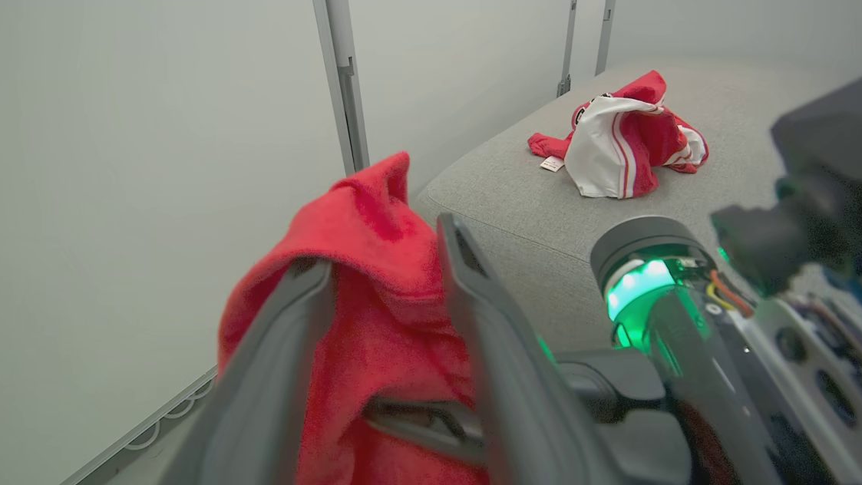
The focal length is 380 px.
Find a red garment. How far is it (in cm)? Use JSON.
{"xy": [629, 136], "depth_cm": 43.3}
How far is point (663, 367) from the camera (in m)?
0.103
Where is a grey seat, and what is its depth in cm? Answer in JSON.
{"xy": [536, 225], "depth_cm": 45.5}
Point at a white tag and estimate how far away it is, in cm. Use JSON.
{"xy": [553, 163], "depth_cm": 53.4}
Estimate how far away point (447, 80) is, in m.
0.939
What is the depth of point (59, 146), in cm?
41.4
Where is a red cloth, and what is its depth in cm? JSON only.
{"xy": [390, 351], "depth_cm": 10.5}
